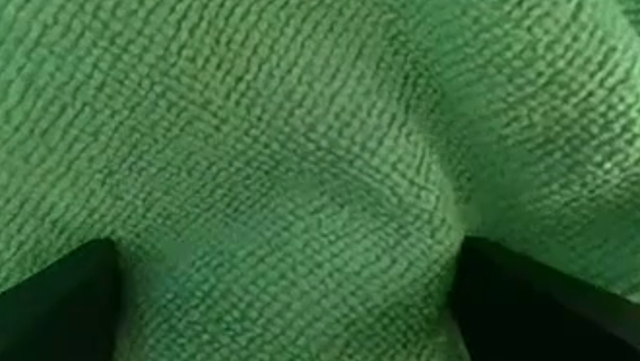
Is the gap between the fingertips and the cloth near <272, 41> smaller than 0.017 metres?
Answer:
no
